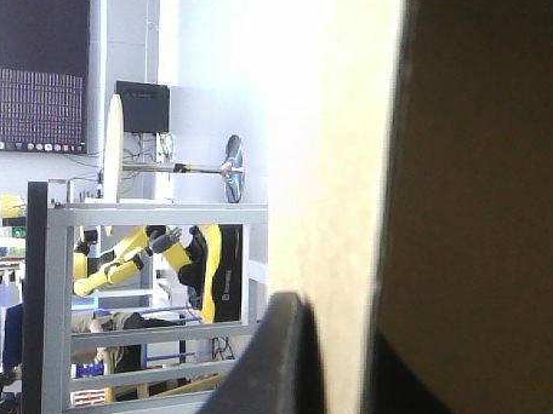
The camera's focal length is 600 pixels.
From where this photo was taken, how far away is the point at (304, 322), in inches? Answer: 4.1 inches.
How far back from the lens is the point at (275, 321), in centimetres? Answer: 10.2 centimetres.
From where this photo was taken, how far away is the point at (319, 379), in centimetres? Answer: 9.7 centimetres.
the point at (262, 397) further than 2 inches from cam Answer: Yes.
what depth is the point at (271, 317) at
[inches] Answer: 4.1 inches.
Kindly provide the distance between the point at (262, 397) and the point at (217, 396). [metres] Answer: 0.006 metres.
